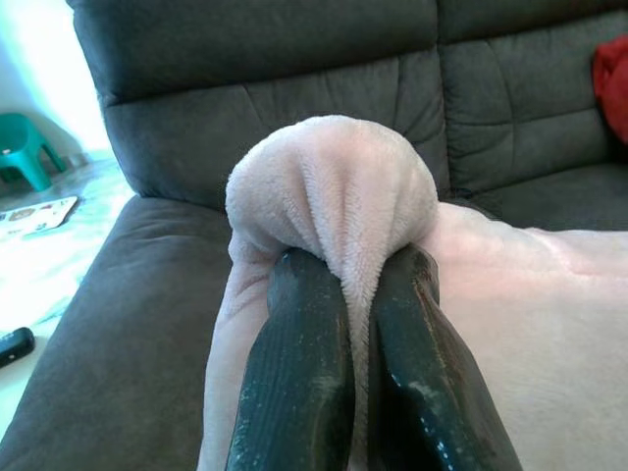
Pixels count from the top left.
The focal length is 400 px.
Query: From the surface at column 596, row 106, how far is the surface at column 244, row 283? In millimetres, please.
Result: 1055 mm
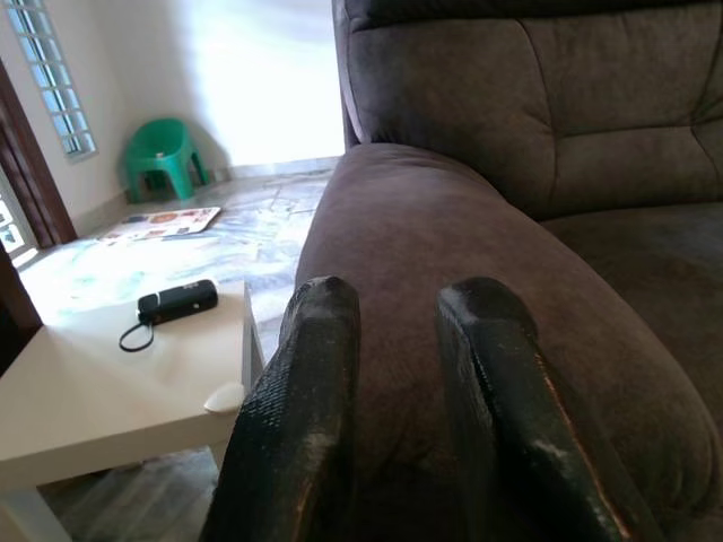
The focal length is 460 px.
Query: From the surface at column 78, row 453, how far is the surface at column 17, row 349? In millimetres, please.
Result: 351 mm
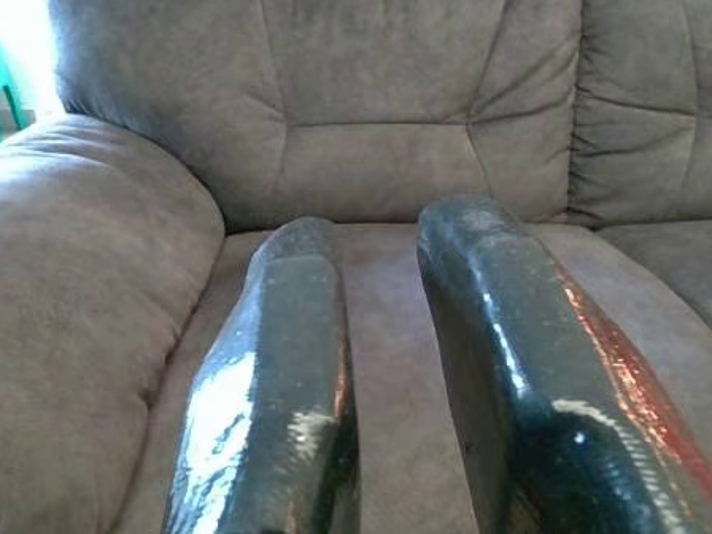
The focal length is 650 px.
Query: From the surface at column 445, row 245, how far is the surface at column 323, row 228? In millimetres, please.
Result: 17 mm
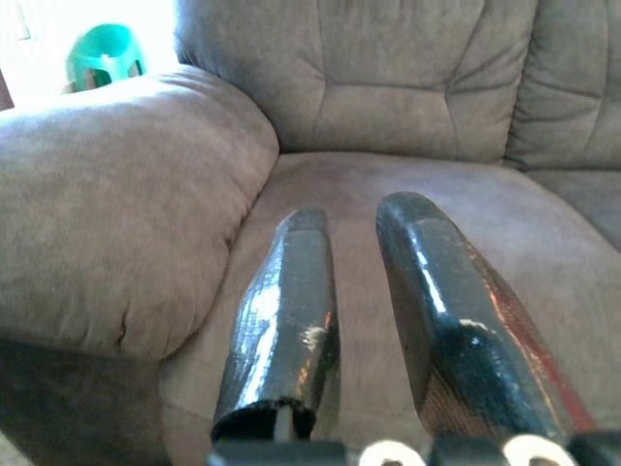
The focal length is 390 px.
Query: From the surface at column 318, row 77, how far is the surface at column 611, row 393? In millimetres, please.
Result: 594 mm
